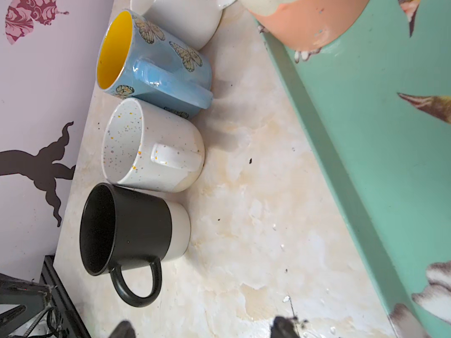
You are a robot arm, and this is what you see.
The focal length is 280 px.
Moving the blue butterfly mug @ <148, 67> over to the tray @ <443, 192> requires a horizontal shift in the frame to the right.
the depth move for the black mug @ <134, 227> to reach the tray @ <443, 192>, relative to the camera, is closer
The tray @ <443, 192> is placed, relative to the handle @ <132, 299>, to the right in this shot.
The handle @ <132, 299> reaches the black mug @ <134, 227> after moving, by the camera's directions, 0.2cm right, 6.6cm up and 0.3cm forward.
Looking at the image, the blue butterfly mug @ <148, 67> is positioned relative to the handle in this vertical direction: up.
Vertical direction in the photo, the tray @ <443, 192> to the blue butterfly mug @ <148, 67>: up.
